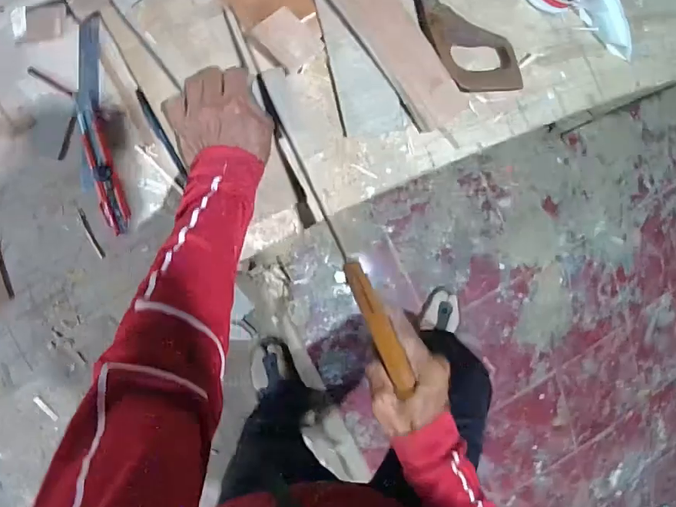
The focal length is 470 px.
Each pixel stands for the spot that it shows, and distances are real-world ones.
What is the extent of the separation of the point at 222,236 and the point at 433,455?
0.881ft

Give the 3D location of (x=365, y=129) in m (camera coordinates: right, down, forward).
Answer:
(0.032, -0.140, 0.522)

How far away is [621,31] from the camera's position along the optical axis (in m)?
0.533

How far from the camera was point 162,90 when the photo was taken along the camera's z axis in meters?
0.472

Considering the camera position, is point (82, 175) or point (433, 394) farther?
point (82, 175)

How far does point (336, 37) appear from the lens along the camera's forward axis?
1.622ft

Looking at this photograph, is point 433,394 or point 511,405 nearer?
point 433,394

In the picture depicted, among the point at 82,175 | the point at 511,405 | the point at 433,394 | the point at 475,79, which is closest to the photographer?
the point at 433,394

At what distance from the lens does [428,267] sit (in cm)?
117.5

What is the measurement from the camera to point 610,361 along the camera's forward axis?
1.289 metres

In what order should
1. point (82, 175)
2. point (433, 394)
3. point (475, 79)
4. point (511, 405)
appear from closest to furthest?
point (433, 394), point (82, 175), point (475, 79), point (511, 405)

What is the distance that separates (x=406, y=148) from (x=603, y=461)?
138.7 centimetres

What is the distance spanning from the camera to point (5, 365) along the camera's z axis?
475 millimetres

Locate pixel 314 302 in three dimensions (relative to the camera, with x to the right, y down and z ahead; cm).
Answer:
(-5.7, 11.8, 113.6)

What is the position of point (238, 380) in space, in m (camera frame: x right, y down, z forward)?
(-0.272, 0.344, 1.238)

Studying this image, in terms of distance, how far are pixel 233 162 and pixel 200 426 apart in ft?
0.821

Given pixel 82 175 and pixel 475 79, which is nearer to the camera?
pixel 82 175

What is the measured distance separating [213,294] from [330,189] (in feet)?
0.711

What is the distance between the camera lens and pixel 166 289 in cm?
32.9

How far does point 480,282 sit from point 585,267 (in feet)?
1.172

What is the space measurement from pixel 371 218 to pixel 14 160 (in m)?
0.842

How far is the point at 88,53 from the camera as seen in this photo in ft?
1.520

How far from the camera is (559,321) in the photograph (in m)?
1.247
